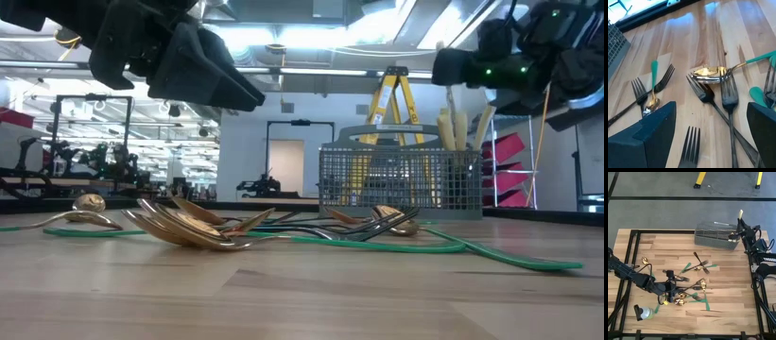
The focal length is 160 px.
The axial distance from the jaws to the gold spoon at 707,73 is seventeen centimetres.
